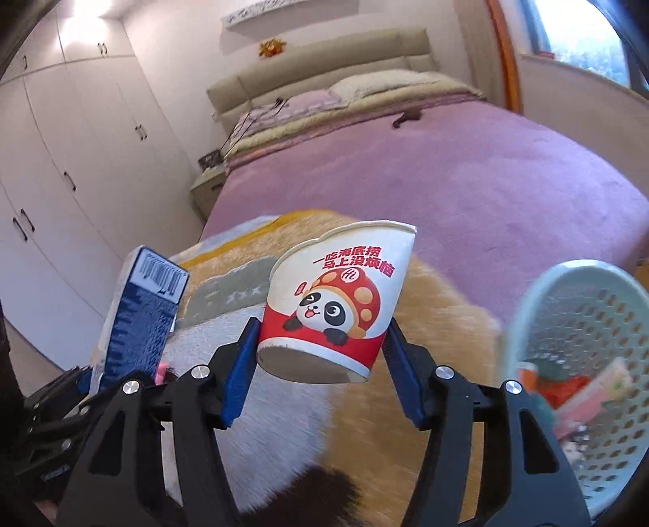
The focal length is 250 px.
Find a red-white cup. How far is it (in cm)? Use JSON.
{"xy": [334, 290], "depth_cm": 10.0}
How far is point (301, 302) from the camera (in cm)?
9.9
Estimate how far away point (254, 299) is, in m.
0.251
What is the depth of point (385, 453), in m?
0.121
